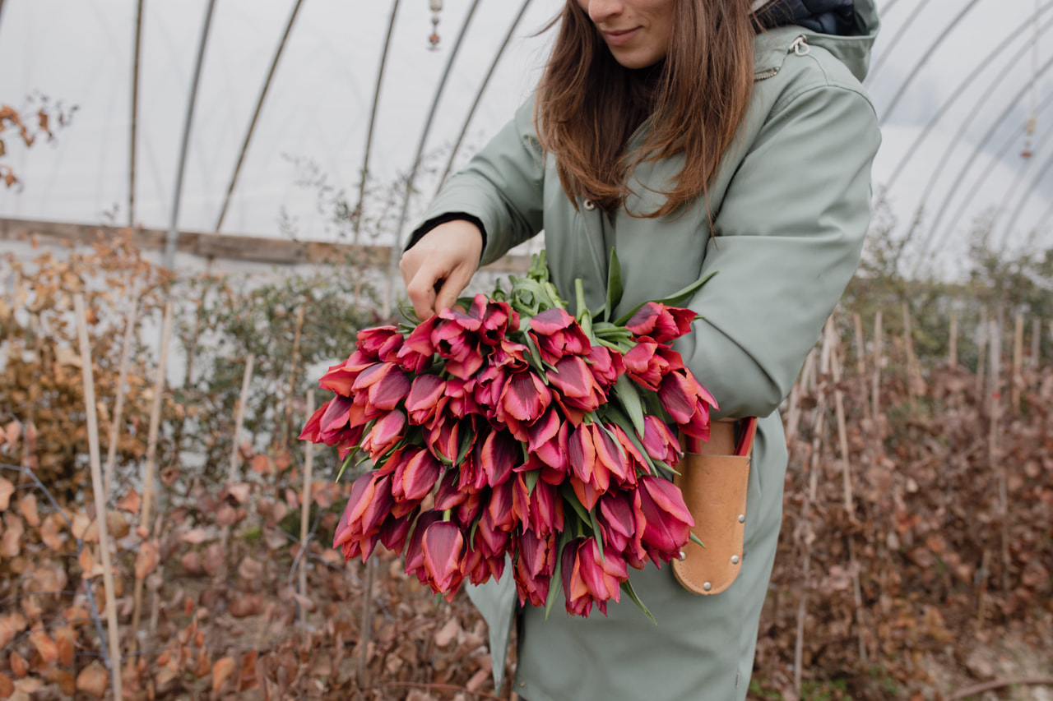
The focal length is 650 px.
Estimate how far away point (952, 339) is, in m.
3.068
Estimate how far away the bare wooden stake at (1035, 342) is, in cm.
374.2
